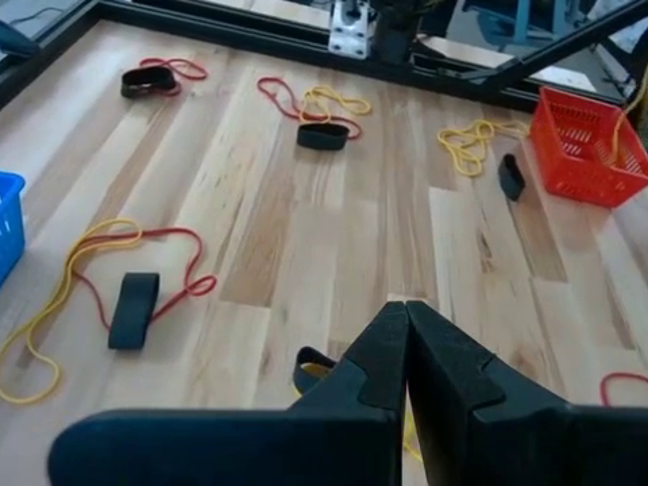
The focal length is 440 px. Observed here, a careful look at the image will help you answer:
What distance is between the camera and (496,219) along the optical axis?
43.0cm

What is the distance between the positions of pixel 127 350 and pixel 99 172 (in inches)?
6.96

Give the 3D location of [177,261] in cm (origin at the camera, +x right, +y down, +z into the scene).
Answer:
(-11.0, 1.4, 34.4)

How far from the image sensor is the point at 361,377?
0.215ft

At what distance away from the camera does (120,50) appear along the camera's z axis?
526 mm

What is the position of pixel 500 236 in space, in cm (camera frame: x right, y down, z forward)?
(17.3, -0.6, 41.4)

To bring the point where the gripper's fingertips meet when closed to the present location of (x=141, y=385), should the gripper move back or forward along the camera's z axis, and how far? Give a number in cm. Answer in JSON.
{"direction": "forward", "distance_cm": 17.2}

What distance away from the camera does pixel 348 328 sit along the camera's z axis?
32.4 cm

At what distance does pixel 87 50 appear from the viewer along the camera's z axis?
20.26 inches

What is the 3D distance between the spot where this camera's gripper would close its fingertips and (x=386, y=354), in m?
0.04

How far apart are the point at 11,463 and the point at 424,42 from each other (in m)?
0.68

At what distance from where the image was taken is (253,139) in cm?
45.6

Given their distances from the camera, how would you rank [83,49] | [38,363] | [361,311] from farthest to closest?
[83,49]
[361,311]
[38,363]

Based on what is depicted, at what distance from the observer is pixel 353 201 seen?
0.42 metres

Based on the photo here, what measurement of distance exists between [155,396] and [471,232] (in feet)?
0.98

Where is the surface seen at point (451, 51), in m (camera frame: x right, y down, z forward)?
(0.198, -0.296, 0.660)

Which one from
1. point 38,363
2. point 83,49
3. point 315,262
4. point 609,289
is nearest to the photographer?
point 38,363

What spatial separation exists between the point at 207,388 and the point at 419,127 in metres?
0.38

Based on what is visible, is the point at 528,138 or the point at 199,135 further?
the point at 528,138

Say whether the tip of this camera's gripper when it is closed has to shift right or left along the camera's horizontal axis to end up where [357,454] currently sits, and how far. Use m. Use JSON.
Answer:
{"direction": "left", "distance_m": 0.019}

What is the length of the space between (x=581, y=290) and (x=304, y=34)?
1.559ft

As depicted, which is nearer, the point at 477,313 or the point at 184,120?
the point at 477,313

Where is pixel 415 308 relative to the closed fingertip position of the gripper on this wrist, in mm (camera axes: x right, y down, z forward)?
(-1, -5, -10)

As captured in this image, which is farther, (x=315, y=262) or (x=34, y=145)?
(x=34, y=145)

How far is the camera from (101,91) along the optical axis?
47.1 centimetres

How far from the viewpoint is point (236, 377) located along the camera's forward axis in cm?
29.0

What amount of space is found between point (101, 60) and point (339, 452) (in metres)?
0.57
